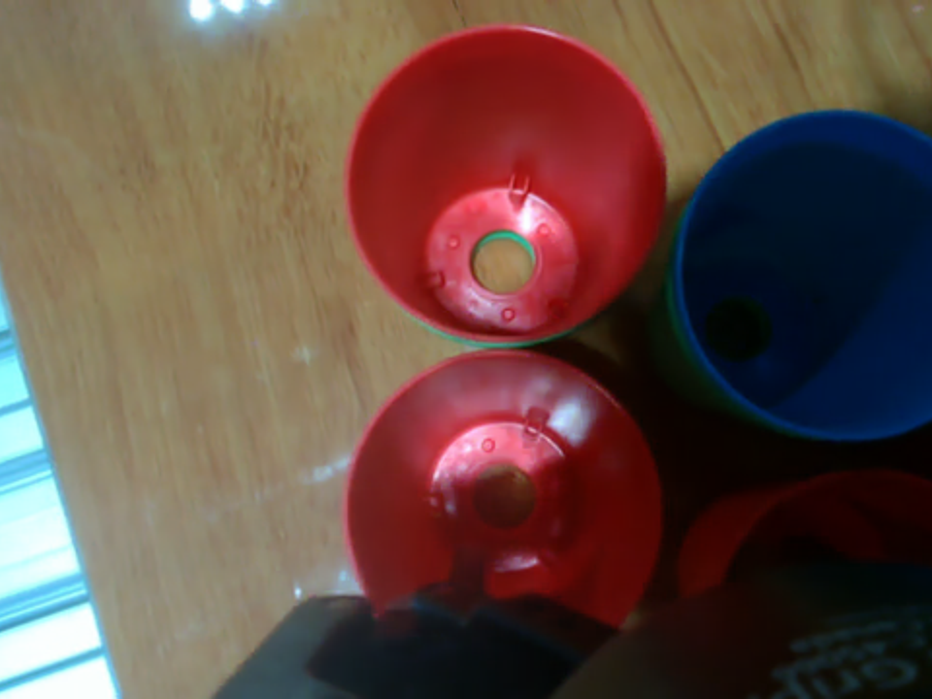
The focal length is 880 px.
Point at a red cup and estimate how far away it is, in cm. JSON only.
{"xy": [499, 414], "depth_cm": 29.5}
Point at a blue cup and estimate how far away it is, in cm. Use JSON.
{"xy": [835, 303], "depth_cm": 28.0}
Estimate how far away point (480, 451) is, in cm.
30.1
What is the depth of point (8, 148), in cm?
31.7
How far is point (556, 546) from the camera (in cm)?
29.2
